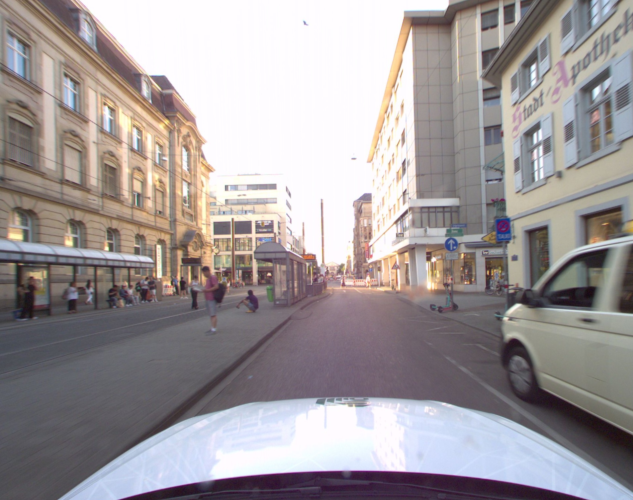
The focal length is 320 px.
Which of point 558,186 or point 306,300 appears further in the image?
point 306,300

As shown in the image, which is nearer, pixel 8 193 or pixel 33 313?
pixel 33 313

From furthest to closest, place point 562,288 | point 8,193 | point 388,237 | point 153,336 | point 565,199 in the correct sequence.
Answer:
point 388,237
point 8,193
point 565,199
point 153,336
point 562,288

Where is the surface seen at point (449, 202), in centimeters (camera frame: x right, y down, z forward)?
(1157, -396, 2745)

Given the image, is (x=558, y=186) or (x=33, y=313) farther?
(x=33, y=313)

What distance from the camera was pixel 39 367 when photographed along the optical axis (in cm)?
527

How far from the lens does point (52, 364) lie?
5416mm

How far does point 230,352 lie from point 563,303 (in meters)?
5.24

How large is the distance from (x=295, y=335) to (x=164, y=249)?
28530 millimetres

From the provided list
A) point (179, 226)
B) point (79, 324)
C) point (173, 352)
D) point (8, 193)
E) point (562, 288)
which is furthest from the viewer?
point (179, 226)

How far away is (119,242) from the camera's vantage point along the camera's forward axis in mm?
26318

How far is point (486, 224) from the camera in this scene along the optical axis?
2583cm

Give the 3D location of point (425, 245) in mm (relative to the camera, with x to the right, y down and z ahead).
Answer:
(9799, -350, 28174)

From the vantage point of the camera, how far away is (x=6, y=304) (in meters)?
17.0

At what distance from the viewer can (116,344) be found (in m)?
6.92

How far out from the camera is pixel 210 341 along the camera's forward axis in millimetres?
7010

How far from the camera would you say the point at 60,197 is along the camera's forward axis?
837 inches

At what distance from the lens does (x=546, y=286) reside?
11.9 ft

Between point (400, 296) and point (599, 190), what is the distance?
16411 mm

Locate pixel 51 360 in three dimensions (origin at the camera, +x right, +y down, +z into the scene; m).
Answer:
(-4.84, 2.03, 6.14)

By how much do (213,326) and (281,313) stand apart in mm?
4597

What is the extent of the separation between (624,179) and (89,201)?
28.1m

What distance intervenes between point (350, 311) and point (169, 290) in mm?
23610
